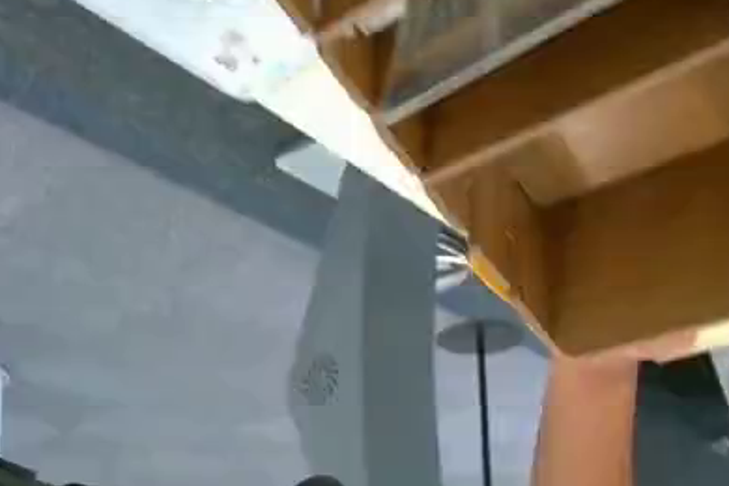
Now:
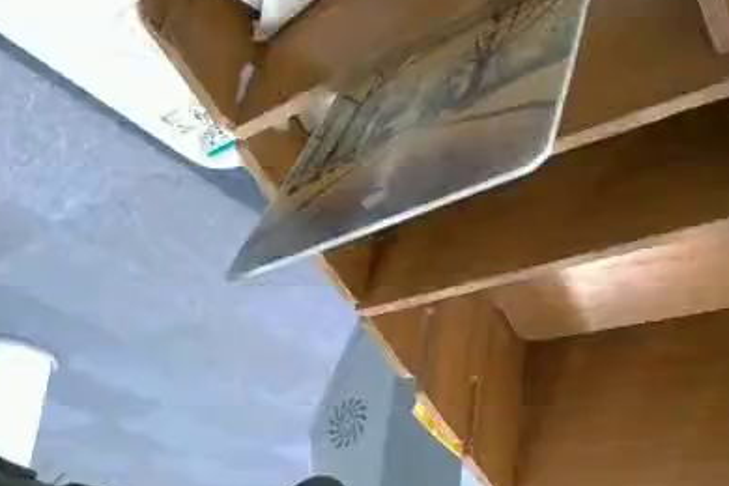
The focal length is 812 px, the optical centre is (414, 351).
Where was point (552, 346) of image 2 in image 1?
[561, 208]
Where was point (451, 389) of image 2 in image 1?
[494, 241]
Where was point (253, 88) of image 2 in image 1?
[324, 4]
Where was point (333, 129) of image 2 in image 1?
[417, 16]
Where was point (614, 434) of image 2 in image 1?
[628, 263]
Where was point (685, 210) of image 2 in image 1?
[682, 46]
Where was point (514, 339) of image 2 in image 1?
[531, 205]
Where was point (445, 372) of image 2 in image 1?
[488, 227]
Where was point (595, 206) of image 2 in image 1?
[610, 58]
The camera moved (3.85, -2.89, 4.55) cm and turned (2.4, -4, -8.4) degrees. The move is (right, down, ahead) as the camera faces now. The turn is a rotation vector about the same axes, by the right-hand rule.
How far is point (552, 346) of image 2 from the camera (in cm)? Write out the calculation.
Match in image 1: (561, 208)
Lens distortion: small
Corrected for the turn = (561, 208) rotated by (-2.4, 4, 8.4) degrees = (636, 268)
Parallax in x = 636 - 552 = 84 px
Pixels from centre = 636 - 414 = 222 px
Depth = (focal length × move right - pixels from centre × move ahead) / parallax = (812 × 3.85 - 222 × 4.55) / 84 = (3126.2 - 1010.1) / 84 = 2116.1 / 84 = 25.2 cm
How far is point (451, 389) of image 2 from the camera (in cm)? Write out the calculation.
Match in image 1: (494, 241)
Lens distortion: small
Corrected for the turn = (494, 241) rotated by (-2.4, 4, 8.4) degrees = (564, 292)
Parallax in x = 564 - 451 = 113 px
Pixels from centre = 564 - 414 = 150 px
Depth = (focal length × move right - pixels from centre × move ahead) / parallax = (812 × 3.85 - 150 × 4.55) / 113 = (3126.2 - 682.5) / 113 = 2443.7 / 113 = 21.6 cm
